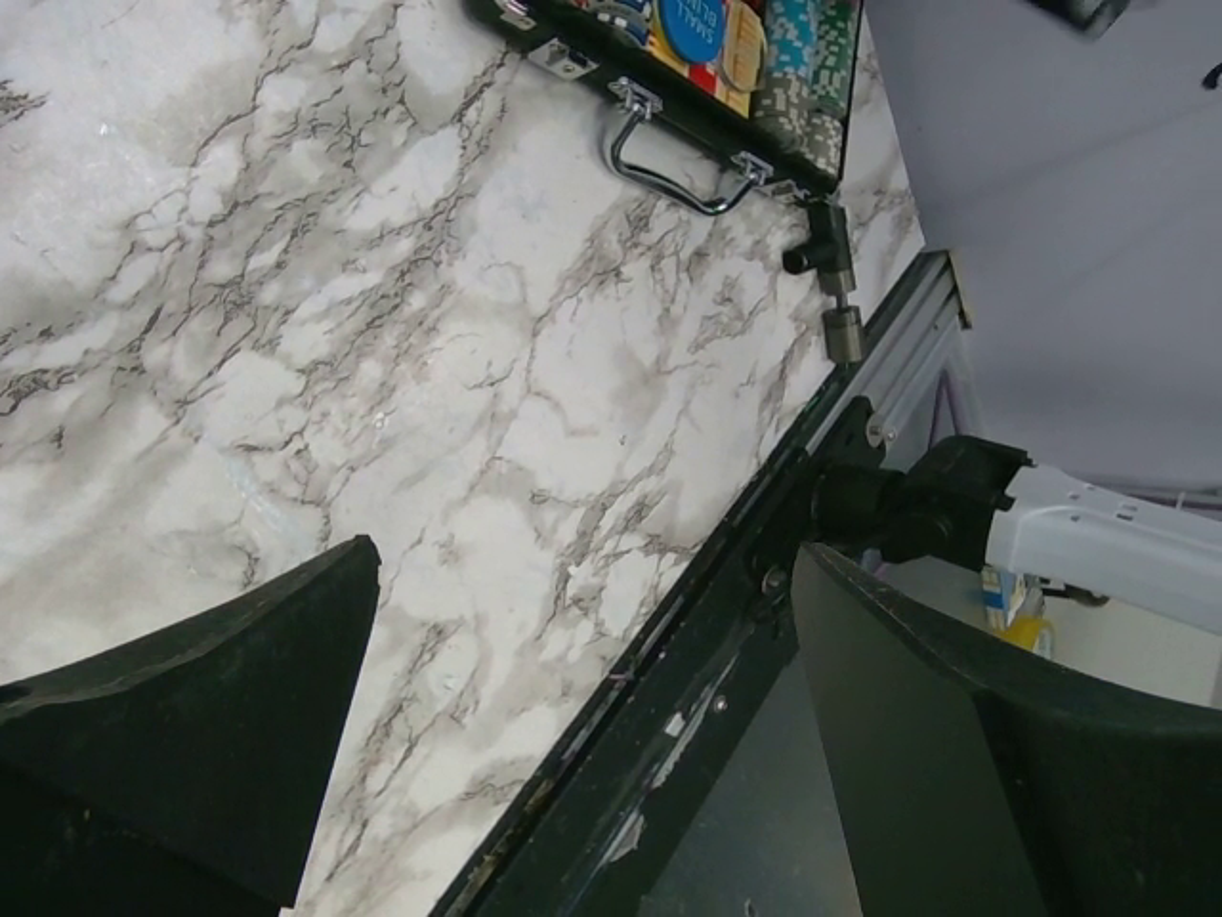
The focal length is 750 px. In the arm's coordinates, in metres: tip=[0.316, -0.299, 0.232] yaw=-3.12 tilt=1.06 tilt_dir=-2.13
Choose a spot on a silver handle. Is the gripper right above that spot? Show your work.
Silver handle: pixel (638, 100)
Spot straight below the gripper: (237, 492)
Offset right in the picture ≈ 0.190 m
Offset up in the picture ≈ 0.197 m
Picture right, in the arm's axes = (cos(yaw), sin(yaw)) = (cos(-3.12), sin(-3.12)) = (-1.000, -0.022)
Picture up, in the arm's axes = (-sin(yaw), cos(yaw)) = (0.022, -1.000)
Move = offset right · picture right + offset up · picture up = 0.190 · (-1.000, -0.022) + 0.197 · (0.022, -1.000) = (-0.186, -0.201) m
New position = tip + move = (0.316, -0.299) + (-0.186, -0.201) = (0.130, -0.500) m
Length of the move = √((-0.186)² + (-0.201)²) = 0.274 m
Lined up (within 0.02 m)? 0.274 ≥ 0.02, so no
